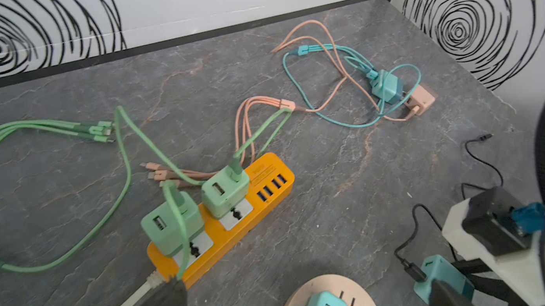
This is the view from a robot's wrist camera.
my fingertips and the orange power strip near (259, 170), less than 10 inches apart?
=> Yes.
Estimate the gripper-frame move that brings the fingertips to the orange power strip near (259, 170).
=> Left 2.1 inches, then down 3.0 inches, then forward 7.8 inches.
